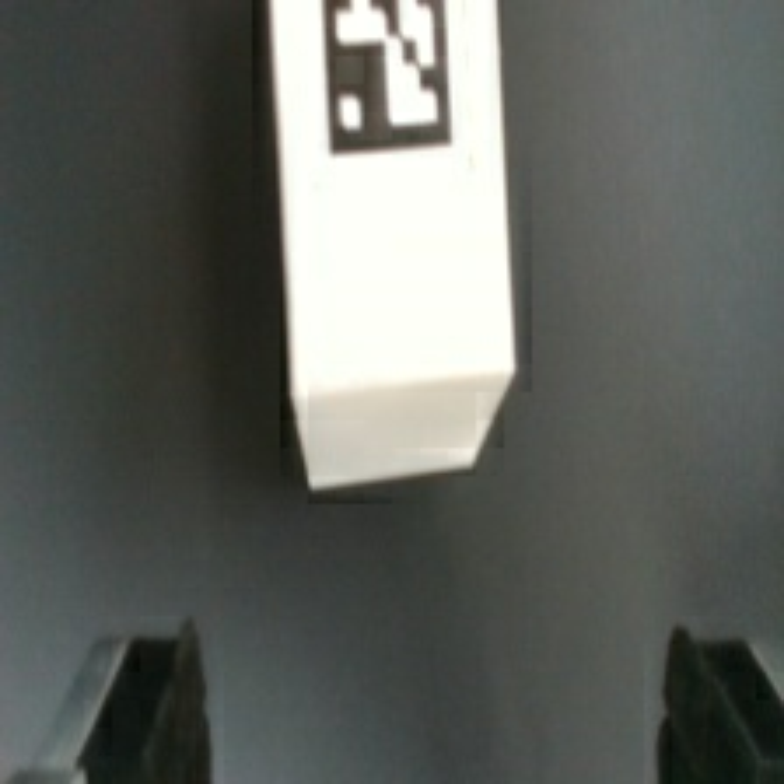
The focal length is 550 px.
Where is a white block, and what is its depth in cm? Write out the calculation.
Location: (390, 131)
Edge pixels: (286, 245), (507, 234)
Apparent span = √((507 − 286)² + (245 − 234)²) = 221 px
Real span ≈ 3.6 cm
Distance = focal length × real span / apparent span = 550 × 3.6 / 221 = 9.0 cm
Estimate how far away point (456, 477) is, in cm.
12.3
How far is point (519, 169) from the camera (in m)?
0.128
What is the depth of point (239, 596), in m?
0.118
